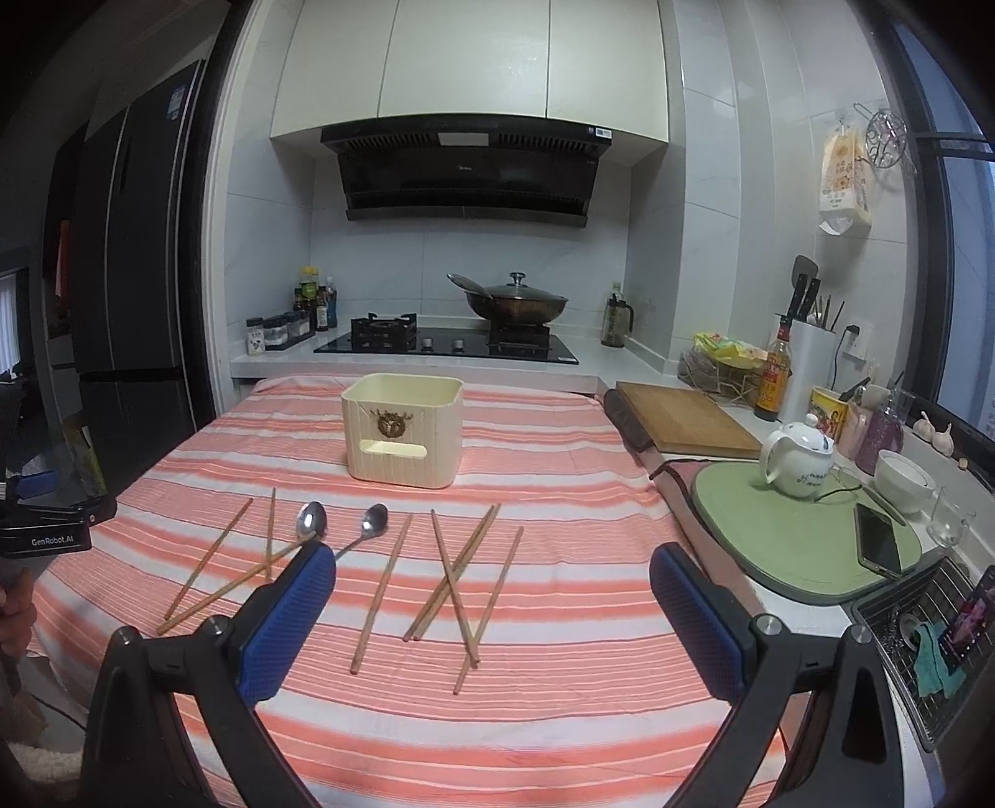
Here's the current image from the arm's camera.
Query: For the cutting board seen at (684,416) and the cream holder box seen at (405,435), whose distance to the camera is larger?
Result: the cutting board
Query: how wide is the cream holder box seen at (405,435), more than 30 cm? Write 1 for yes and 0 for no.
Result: 0
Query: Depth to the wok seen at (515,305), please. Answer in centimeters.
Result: around 104.1 cm
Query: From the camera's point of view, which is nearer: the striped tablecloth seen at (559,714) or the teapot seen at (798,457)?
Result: the striped tablecloth
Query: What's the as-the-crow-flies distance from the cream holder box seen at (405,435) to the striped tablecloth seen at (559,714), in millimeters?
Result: around 383 mm
